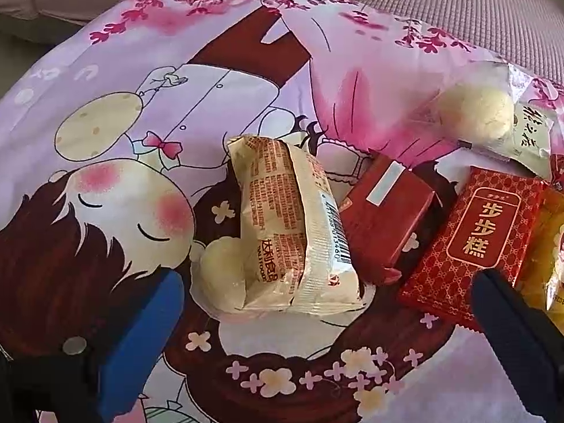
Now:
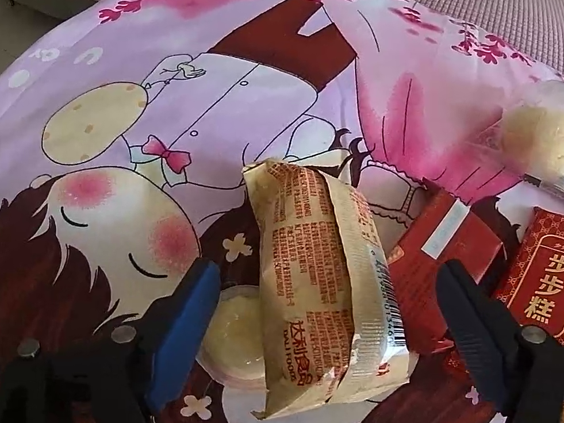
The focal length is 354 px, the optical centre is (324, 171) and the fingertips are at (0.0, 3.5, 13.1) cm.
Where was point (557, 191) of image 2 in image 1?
[489, 152]
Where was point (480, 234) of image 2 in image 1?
[415, 186]
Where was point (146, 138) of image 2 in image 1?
[144, 134]
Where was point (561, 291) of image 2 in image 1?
[494, 232]
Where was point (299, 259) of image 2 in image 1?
[268, 200]
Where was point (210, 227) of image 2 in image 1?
[201, 198]
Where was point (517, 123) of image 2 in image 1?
[450, 99]
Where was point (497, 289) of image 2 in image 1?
[438, 232]
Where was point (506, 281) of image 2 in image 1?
[446, 225]
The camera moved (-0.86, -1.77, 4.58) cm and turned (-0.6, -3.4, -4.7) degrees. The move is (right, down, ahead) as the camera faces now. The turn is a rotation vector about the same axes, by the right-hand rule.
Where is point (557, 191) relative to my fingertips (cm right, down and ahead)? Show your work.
Match in image 1: (489, 152)
Lens distortion: too large to triangulate
Depth by eye ≈ 18.9 cm
Right of the camera ≈ 14.7 cm
Down from the camera ≈ 1.3 cm
Offset = (right, down, depth) - fingertips = (14.7, 1.3, 18.9) - (0.0, 3.5, 13.1) = (14.7, -2.2, 5.8) cm
Is that point where the fingertips would close? no
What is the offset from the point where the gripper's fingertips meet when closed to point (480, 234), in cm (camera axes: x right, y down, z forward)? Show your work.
Match in image 1: (415, 186)
Lens distortion: too large to triangulate
Depth by eye ≈ 14.7 cm
Right of the camera ≈ 7.0 cm
Down from the camera ≈ 2.8 cm
Offset = (right, down, depth) - fingertips = (7.0, 2.8, 14.7) - (0.0, 3.5, 13.1) = (7.0, -0.7, 1.6) cm
Is that point where the fingertips would close? no
